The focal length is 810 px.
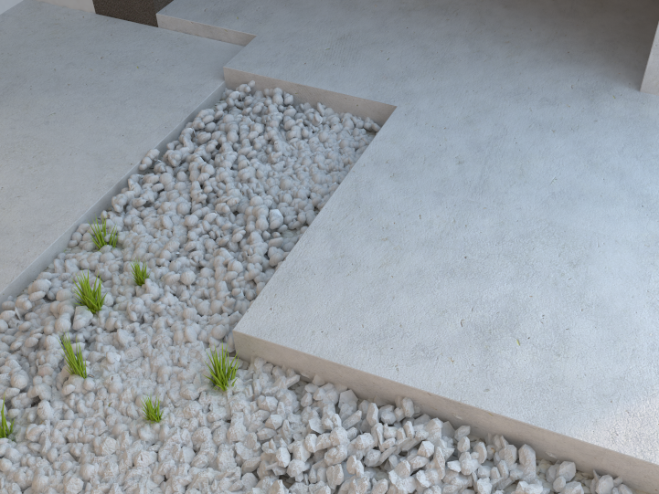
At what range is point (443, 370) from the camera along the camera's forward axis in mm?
1987

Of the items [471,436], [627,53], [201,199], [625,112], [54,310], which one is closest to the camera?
[471,436]

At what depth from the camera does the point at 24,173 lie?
277cm

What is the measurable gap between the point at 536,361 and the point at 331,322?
540mm

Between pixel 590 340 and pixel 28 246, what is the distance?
65.1 inches

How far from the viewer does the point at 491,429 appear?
1.92m

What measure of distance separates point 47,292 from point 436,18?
6.47 feet

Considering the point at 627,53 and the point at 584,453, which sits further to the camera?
the point at 627,53

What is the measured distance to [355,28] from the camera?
3.38 m

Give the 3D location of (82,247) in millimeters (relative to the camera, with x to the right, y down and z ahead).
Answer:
(-749, 7, 2522)

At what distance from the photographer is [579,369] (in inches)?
77.7

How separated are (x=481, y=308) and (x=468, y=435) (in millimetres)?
361

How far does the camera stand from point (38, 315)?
2305mm

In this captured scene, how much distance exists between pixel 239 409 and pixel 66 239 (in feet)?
2.94

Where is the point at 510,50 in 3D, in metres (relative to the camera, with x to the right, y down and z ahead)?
(0.71, -0.77, 3.23)

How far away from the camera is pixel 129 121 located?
300cm

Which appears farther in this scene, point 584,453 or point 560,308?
point 560,308

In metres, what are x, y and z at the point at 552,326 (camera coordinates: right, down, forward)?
(0.59, 0.21, 2.09)

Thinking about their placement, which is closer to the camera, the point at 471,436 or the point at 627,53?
the point at 471,436

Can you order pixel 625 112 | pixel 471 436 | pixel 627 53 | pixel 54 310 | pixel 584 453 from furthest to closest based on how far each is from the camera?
pixel 627 53, pixel 625 112, pixel 54 310, pixel 471 436, pixel 584 453

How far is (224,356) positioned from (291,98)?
133 cm

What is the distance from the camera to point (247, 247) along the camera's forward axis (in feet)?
8.10

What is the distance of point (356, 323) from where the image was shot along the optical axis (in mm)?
2120
